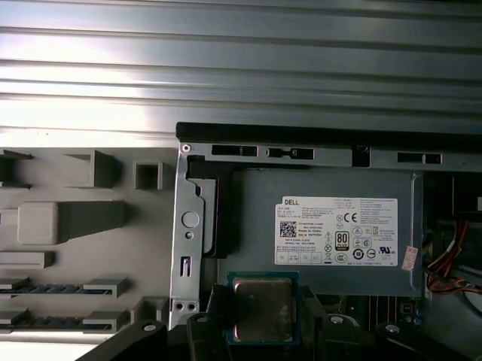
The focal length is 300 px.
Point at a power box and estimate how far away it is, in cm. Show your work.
Location: (331, 226)
Edge pixels: (233, 227), (422, 234)
Size in pixels = sqrt((422 - 233)^2 + (234 - 227)^2) = 189 px
Real size: about 12.0 cm
Depth = focal length * real size / size in pixels = 300 * 12.0 / 189 = 19.0 cm
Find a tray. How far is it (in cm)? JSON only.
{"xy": [75, 226], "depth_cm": 22.4}
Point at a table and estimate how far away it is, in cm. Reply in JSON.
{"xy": [242, 75], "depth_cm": 35.3}
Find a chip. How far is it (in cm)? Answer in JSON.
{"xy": [261, 310], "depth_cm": 15.0}
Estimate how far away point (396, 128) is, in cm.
35.2
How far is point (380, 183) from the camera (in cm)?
18.8
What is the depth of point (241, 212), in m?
0.18
